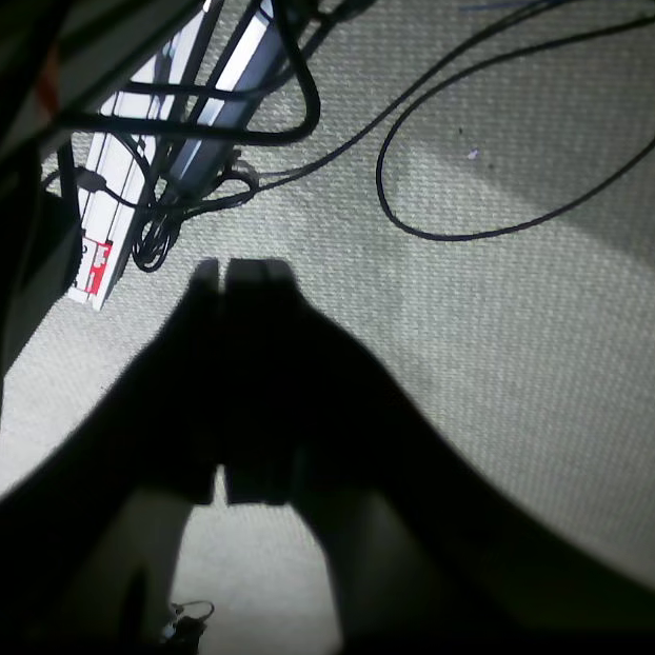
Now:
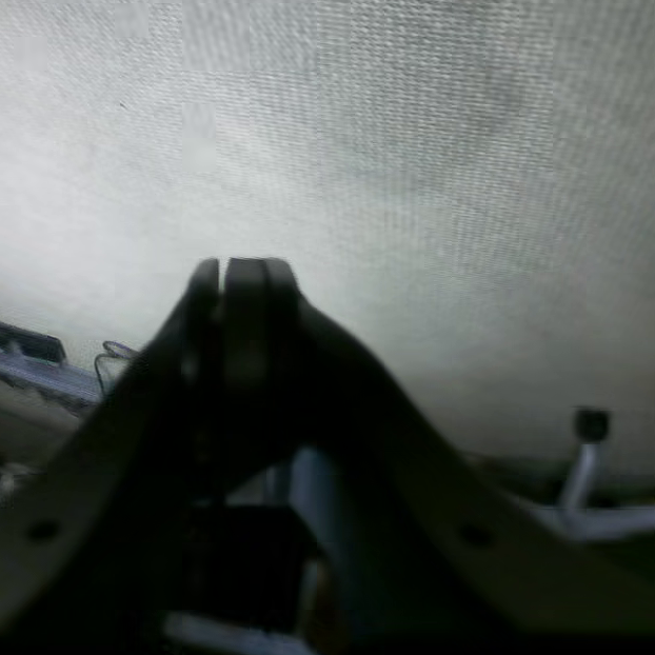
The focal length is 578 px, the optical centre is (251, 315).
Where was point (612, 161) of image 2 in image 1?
[512, 424]
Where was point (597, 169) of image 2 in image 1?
[502, 430]
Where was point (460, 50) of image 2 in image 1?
[376, 350]
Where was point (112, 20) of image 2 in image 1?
[102, 333]
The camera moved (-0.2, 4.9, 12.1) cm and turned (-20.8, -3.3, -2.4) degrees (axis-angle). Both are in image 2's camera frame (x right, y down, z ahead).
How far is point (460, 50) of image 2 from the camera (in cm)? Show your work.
Match in image 1: (376, 350)
Lens distortion: small
Without the rotation = (376, 350) rotated by (20.8, 3.3, 2.4) degrees = (421, 140)
Shift in y = 140 - 50 = 90 px
Pixels from centre = 140 - 315 = -175 px
Depth = (focal length · move down - pixels from centre · move ahead) / shift = (578 · 4.9 - (-175) · 12.1) / 90 = (2832.2 - (-2117.5)) / 90 = 4949.7 / 90 = 55.0 cm
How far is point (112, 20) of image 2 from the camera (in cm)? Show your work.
Match in image 1: (102, 333)
Lens distortion: small
Without the rotation = (102, 333) rotated by (20.8, 3.3, 2.4) degrees = (134, 111)
Shift in y = 111 - 20 = 91 px
Pixels from centre = 111 - 315 = -204 px
Depth = (focal length · move down - pixels from centre · move ahead) / shift = (578 · 4.9 - (-204) · 12.1) / 91 = (2832.2 - (-2468.4)) / 91 = 5300.6 / 91 = 58.2 cm
